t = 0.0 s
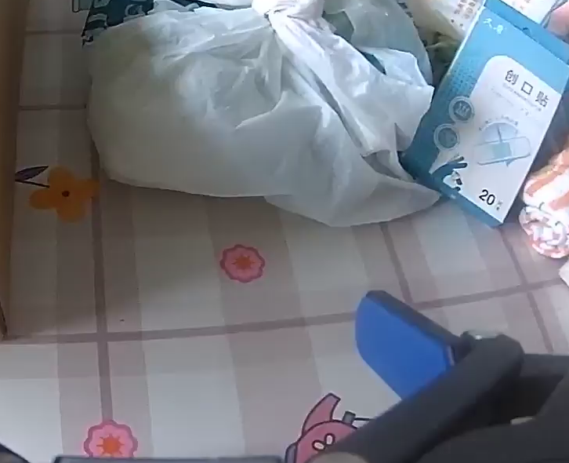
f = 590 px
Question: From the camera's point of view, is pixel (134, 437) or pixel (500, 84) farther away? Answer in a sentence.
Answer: Between pixel (500, 84) and pixel (134, 437), the object deeper in the scene is pixel (500, 84).

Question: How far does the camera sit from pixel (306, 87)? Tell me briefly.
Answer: The camera sees pixel (306, 87) at a depth of 24.6 cm.

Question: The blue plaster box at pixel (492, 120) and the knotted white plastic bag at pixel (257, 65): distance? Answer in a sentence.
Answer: distance from the blue plaster box at pixel (492, 120) to the knotted white plastic bag at pixel (257, 65) is roughly 16.0 cm

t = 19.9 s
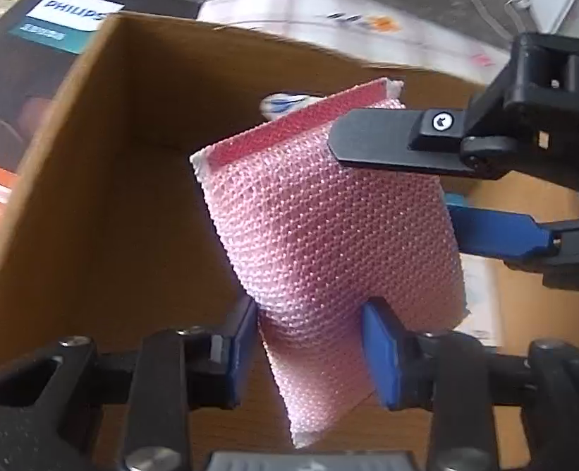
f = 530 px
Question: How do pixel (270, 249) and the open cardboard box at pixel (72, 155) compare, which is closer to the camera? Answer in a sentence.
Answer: Of pixel (270, 249) and the open cardboard box at pixel (72, 155), the one in front from the camera's view is pixel (270, 249).

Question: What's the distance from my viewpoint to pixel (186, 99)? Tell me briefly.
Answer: The camera sees pixel (186, 99) at a depth of 35.0 cm.

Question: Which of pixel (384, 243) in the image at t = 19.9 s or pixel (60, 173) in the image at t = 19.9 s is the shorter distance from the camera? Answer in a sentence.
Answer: Between pixel (384, 243) in the image at t = 19.9 s and pixel (60, 173) in the image at t = 19.9 s, the one more in the foreground is pixel (384, 243) in the image at t = 19.9 s.

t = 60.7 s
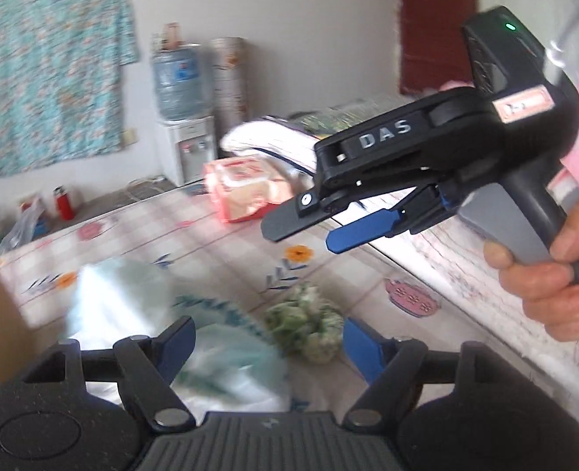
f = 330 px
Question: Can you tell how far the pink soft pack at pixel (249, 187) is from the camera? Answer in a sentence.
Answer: The depth at the pink soft pack at pixel (249, 187) is 47.5 cm.

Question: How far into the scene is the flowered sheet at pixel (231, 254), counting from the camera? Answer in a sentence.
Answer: Judging by eye, the flowered sheet at pixel (231, 254) is 43.5 cm from the camera.

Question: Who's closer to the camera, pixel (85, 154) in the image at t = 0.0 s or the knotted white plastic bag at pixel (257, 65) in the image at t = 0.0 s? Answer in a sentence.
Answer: Pixel (85, 154) in the image at t = 0.0 s and the knotted white plastic bag at pixel (257, 65) in the image at t = 0.0 s differ in depth, and the closer of them is the knotted white plastic bag at pixel (257, 65) in the image at t = 0.0 s.

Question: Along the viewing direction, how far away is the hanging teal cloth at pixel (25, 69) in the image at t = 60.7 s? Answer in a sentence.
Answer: From the lens, the hanging teal cloth at pixel (25, 69) in the image at t = 60.7 s is about 108.5 cm away.

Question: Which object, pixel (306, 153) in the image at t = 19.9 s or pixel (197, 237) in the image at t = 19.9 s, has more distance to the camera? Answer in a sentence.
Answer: Comparing pixel (306, 153) in the image at t = 19.9 s with pixel (197, 237) in the image at t = 19.9 s, the object at greater depth is pixel (197, 237) in the image at t = 19.9 s.

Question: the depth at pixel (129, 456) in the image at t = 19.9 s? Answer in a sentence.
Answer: The distance from the camera to pixel (129, 456) in the image at t = 19.9 s is 6.4 cm.

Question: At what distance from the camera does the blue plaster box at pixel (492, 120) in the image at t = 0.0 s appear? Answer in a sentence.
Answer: From the lens, the blue plaster box at pixel (492, 120) in the image at t = 0.0 s is about 32.5 cm away.

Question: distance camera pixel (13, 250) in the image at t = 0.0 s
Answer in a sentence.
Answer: Pixel (13, 250) in the image at t = 0.0 s sits 25.0 cm from the camera.

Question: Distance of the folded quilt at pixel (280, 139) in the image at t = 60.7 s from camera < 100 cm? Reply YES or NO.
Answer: YES.

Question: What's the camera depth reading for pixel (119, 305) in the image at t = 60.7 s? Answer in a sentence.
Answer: The camera sees pixel (119, 305) in the image at t = 60.7 s at a depth of 20.0 cm.

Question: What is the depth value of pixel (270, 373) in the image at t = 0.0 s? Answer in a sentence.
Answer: Measured from the camera, pixel (270, 373) in the image at t = 0.0 s is 24.9 cm away.

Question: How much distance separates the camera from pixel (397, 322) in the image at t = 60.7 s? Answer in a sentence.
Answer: The camera is separated from pixel (397, 322) in the image at t = 60.7 s by 33.2 cm.

